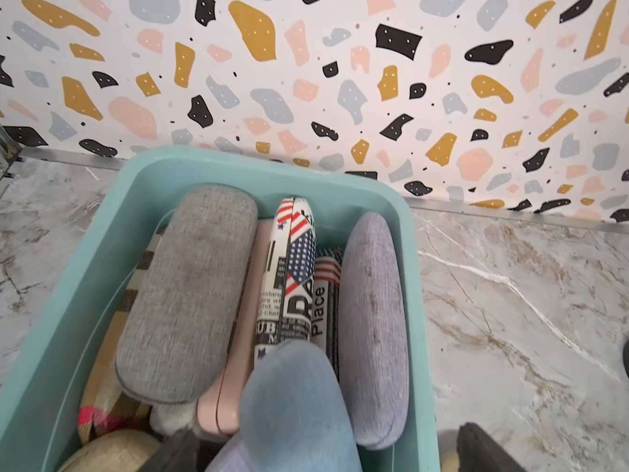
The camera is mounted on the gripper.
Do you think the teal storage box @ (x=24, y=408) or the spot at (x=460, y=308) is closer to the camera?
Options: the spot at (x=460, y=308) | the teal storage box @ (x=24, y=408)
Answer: the teal storage box @ (x=24, y=408)
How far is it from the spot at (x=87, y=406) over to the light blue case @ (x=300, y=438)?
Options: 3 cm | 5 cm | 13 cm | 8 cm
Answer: 13 cm
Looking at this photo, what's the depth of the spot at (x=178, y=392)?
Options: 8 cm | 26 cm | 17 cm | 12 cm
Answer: 17 cm
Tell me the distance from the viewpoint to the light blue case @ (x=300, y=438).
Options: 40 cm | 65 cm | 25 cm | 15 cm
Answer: 15 cm
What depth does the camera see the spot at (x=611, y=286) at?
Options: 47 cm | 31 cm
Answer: 47 cm
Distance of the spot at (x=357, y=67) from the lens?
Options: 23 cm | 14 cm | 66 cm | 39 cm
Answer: 39 cm
